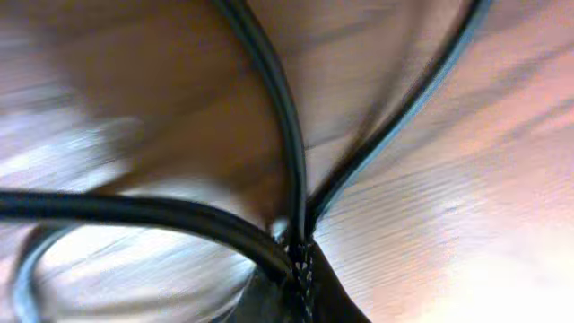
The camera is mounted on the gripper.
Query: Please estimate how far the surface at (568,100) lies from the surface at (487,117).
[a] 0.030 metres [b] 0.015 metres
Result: [a] 0.030 metres
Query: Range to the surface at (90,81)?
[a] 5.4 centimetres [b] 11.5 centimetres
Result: [a] 5.4 centimetres
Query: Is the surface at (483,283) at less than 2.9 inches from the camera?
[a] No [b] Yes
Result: [a] No
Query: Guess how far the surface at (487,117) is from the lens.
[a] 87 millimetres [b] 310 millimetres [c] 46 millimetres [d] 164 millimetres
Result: [a] 87 millimetres
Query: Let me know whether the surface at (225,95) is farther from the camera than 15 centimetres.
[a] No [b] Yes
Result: [a] No
